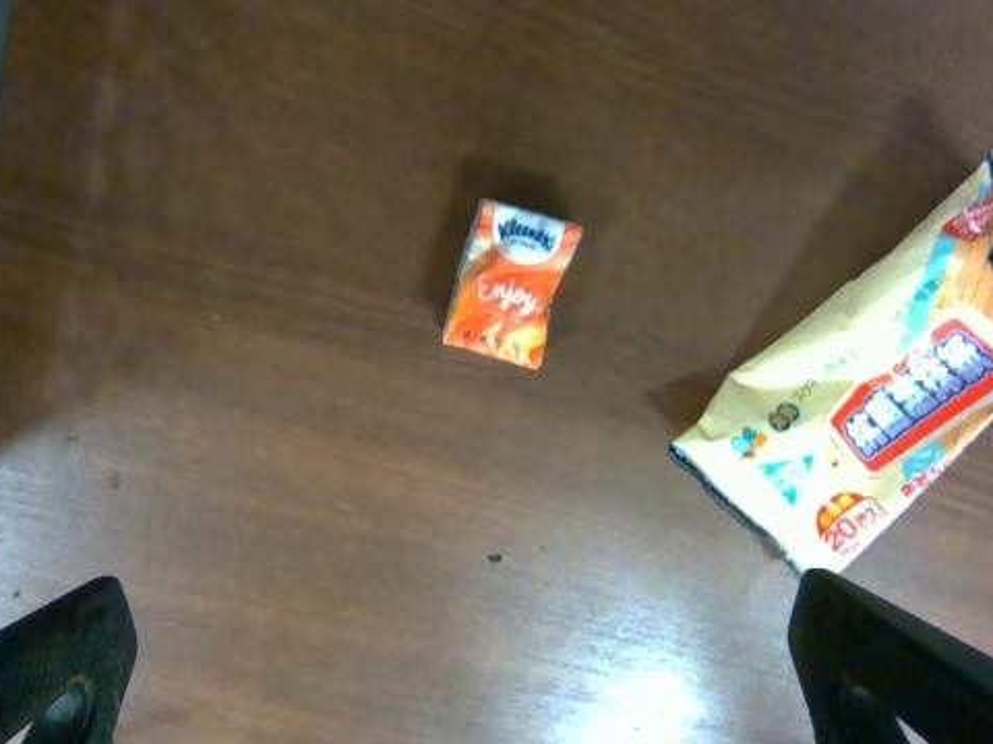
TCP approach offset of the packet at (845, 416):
24 centimeters
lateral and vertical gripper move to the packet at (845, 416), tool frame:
right 20 centimeters, then down 11 centimeters
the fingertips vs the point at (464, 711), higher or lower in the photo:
higher
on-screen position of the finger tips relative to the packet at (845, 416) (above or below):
below
